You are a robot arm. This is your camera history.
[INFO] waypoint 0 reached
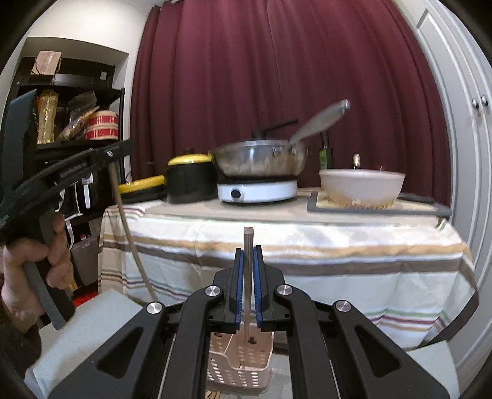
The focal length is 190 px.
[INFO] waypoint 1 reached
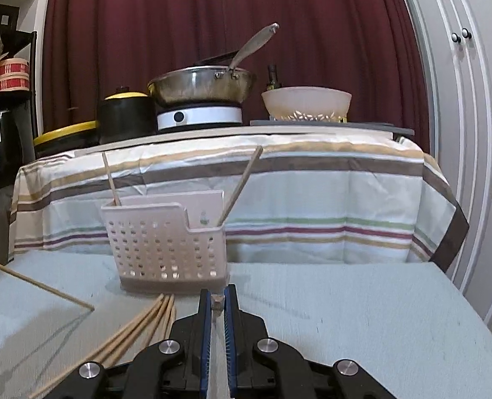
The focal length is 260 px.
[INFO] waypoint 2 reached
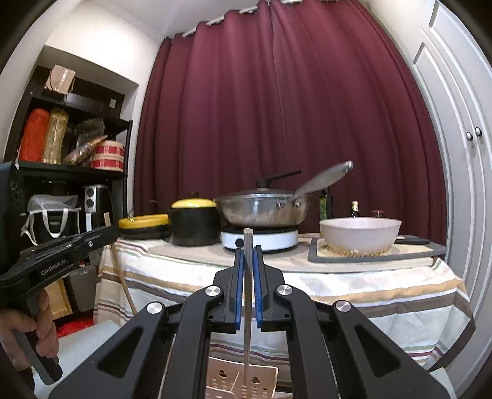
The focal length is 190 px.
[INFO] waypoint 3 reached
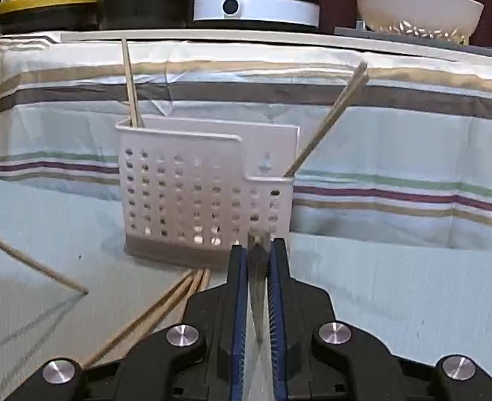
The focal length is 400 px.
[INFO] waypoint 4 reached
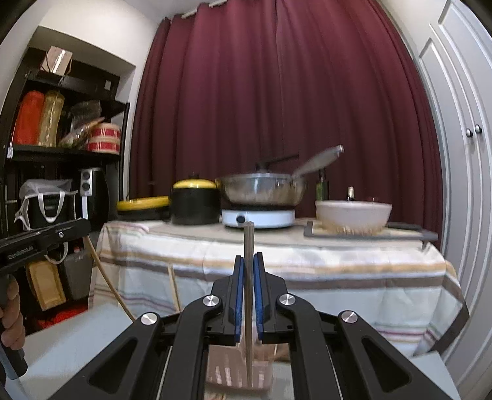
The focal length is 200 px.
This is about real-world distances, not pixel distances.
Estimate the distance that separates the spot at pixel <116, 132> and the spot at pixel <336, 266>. 1.249 m
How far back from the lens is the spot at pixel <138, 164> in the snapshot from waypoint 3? 0.397 m
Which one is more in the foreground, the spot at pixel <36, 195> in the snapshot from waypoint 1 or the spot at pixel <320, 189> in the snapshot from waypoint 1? the spot at pixel <320, 189> in the snapshot from waypoint 1
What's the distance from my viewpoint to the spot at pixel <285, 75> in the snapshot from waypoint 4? 0.892 m
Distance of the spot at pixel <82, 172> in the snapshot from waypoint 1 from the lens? 0.582 m
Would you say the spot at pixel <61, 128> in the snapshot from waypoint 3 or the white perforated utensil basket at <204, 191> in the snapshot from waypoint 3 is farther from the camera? the spot at pixel <61, 128> in the snapshot from waypoint 3
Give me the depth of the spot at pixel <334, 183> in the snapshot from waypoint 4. 0.870 m
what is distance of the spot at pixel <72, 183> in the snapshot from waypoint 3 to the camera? 0.706 m
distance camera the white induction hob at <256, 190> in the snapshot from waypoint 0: 0.486 m
